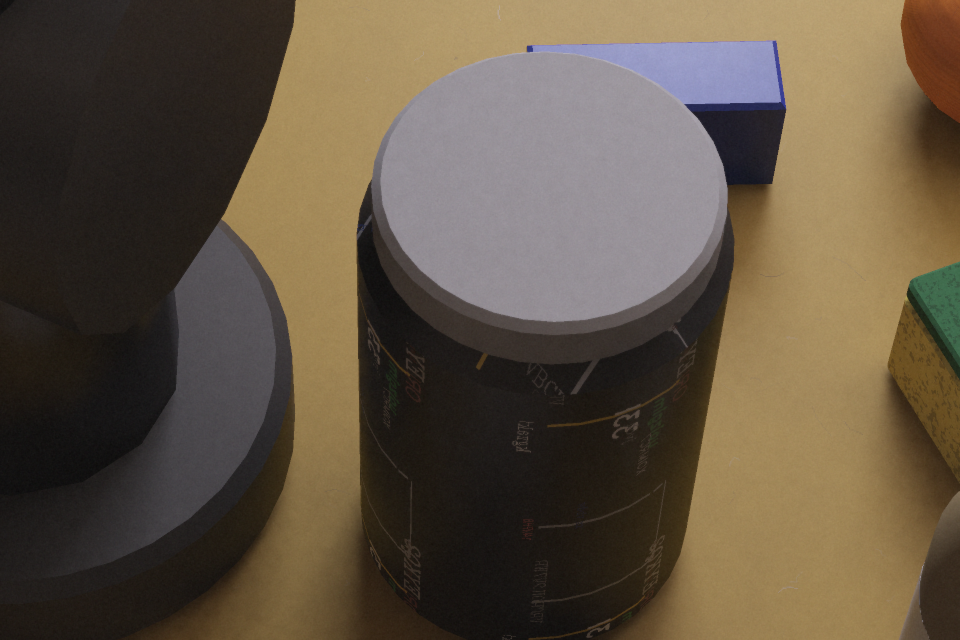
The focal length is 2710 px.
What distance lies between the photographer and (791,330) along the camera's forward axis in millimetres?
741

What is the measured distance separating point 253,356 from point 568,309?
0.142 m

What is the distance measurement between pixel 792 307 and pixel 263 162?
0.508ft

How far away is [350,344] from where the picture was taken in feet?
2.409

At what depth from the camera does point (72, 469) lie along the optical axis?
0.661m

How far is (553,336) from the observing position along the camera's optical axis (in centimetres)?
56.8

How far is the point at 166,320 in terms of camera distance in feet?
2.154

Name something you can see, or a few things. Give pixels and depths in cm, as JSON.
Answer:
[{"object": "jar", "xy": [537, 343], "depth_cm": 57.1}]

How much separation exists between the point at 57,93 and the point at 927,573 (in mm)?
209

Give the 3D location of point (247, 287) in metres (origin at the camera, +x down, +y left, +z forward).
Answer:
(-0.008, 0.060, 0.701)

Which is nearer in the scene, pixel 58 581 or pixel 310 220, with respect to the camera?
pixel 58 581

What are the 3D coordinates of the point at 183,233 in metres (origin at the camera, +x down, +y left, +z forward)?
(-0.019, 0.065, 0.593)

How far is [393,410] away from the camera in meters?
0.616

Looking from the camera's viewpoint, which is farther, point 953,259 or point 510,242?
point 953,259

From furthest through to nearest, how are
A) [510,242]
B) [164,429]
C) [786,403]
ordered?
[786,403]
[164,429]
[510,242]

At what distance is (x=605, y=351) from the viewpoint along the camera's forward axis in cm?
57.6

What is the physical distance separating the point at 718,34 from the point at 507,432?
242mm

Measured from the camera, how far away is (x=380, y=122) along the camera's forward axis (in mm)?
778
